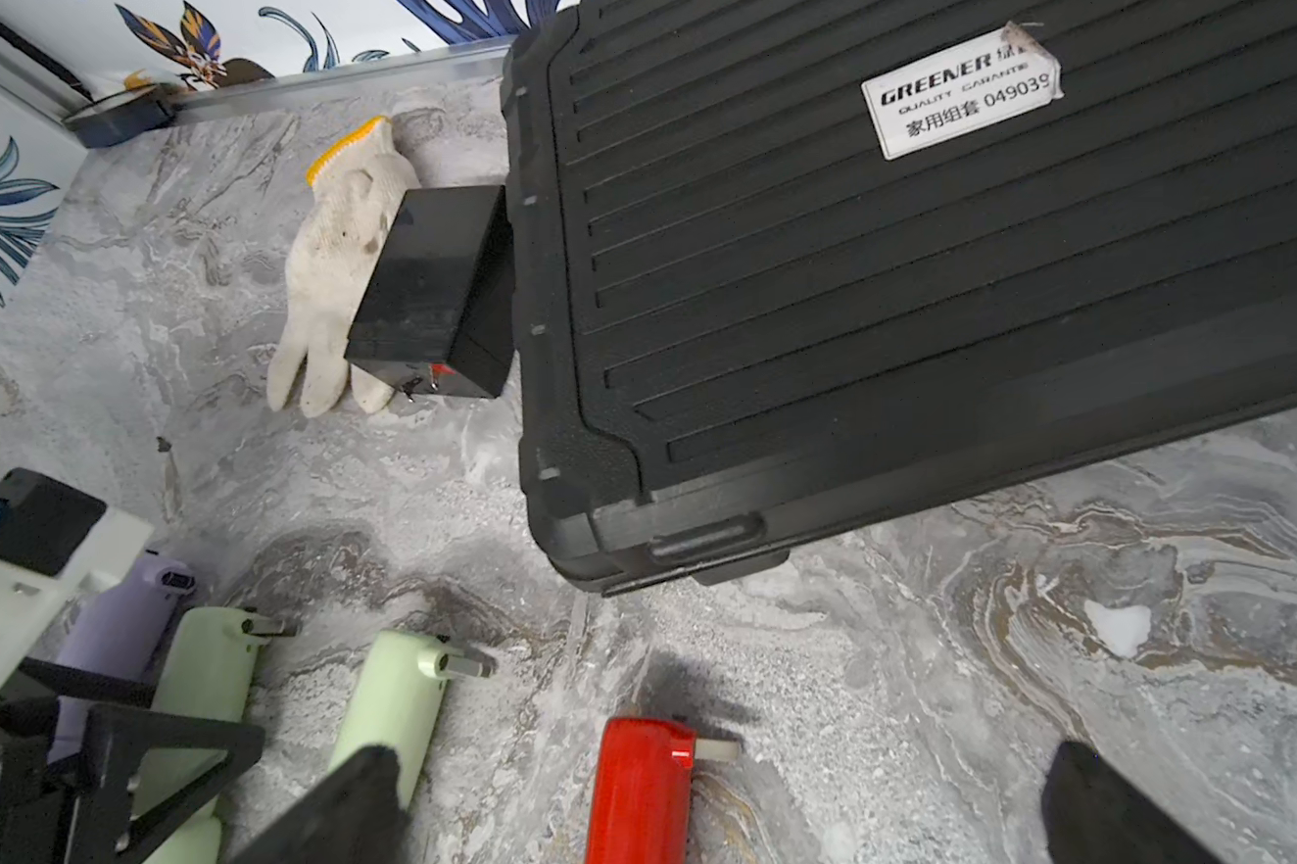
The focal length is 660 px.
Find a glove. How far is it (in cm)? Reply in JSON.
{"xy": [360, 178], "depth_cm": 42.7}
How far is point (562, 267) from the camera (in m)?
0.277
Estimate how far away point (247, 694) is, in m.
0.338
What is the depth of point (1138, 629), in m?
0.239
